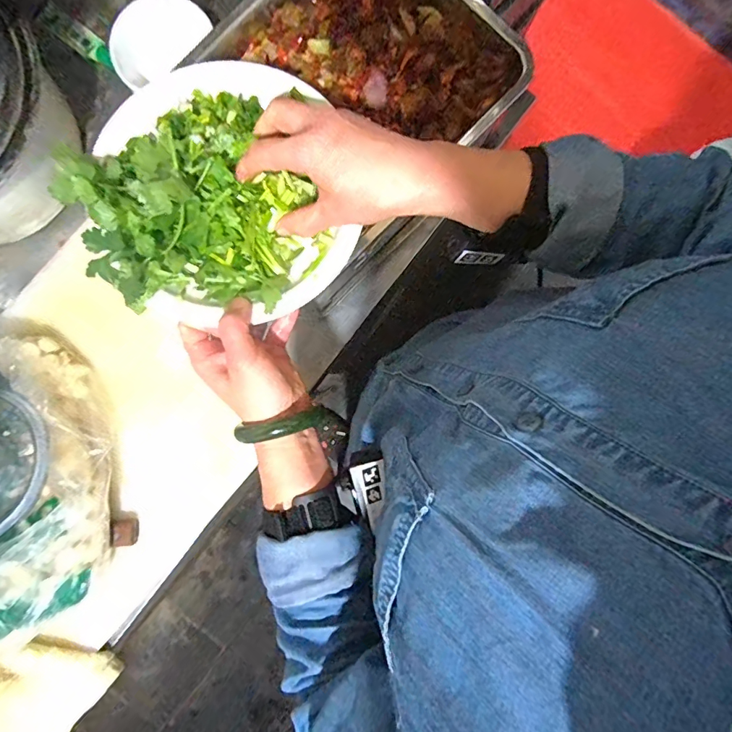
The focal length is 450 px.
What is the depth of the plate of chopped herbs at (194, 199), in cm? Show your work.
Endpoints: (82, 235), (360, 235)
Actual size ≈ 21.9 cm
Apparent size = 360 - 82 = 278 px
Depth = focal length * actual size / apparent size = 450 * 21.9 / 278 = 35.4 cm
